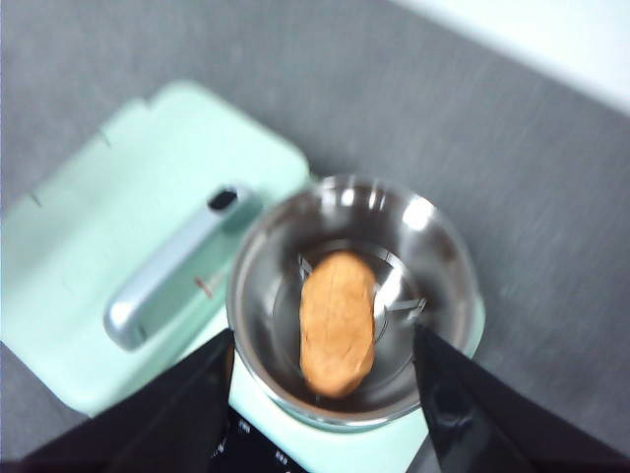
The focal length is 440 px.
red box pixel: no red box in view
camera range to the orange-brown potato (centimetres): 27.2
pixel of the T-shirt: not in view
